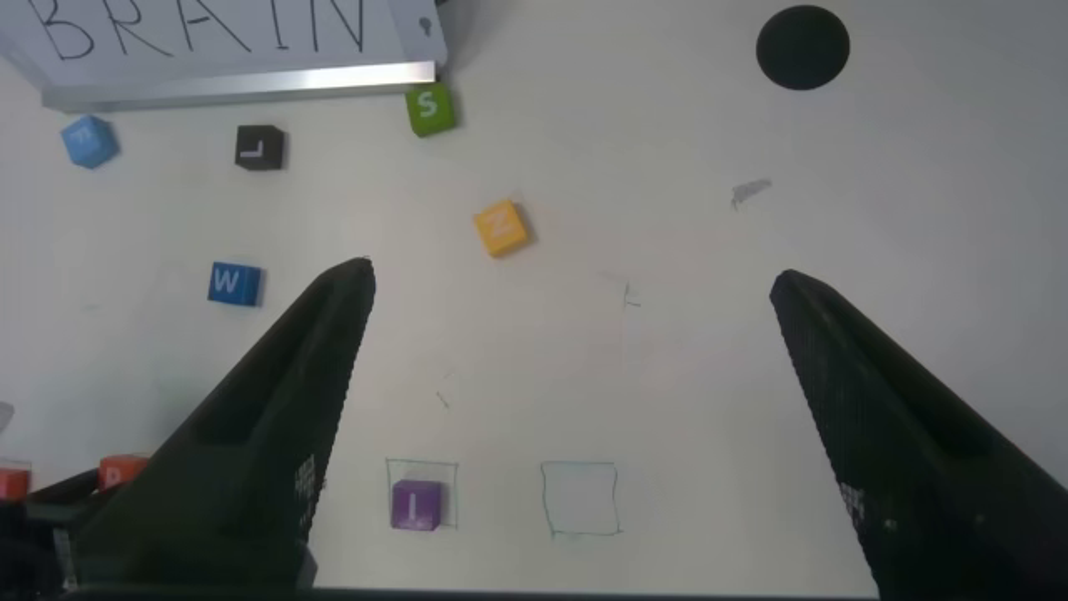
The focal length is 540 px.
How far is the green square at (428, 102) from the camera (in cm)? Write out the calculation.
True size ~ 3.3 cm
Edges: (425, 86), (434, 132)
Size in pixels = sqrt((434 - 425)**2 + (132 - 86)**2) = 47 px
Depth = focal length * true size / size in pixels = 540 * 3.3 / 47 = 37.9 cm
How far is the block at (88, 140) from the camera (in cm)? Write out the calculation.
True size ~ 3.5 cm
Edges: (79, 120), (99, 162)
Size in pixels = sqrt((99 - 79)**2 + (162 - 120)**2) = 47 px
Depth = focal length * true size / size in pixels = 540 * 3.5 / 47 = 40.2 cm
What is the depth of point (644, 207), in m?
0.369
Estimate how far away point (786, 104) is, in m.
0.360
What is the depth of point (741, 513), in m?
0.346
